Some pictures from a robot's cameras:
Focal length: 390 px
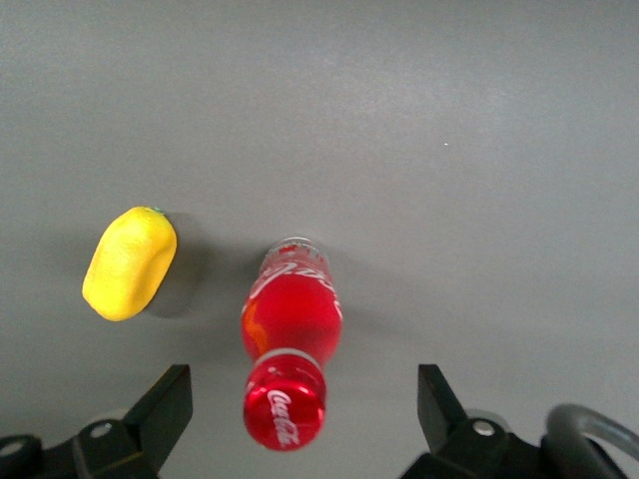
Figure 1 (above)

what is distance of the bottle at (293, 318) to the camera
157 mm
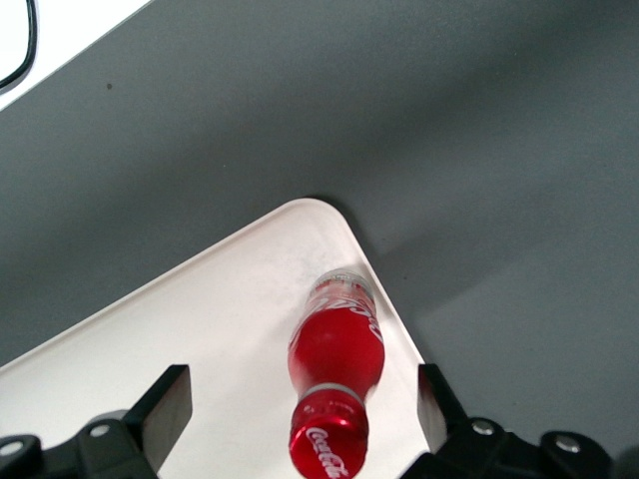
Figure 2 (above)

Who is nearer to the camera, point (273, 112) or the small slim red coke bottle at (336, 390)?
The small slim red coke bottle at (336, 390)
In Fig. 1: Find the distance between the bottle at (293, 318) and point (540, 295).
242 mm
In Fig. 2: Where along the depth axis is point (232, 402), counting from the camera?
316 mm
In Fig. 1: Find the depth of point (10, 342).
288 mm
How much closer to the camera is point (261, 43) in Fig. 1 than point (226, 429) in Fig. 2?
58 mm
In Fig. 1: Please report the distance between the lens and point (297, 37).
262 mm
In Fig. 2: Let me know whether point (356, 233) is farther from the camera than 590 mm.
No
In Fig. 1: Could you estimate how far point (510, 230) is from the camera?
297 mm
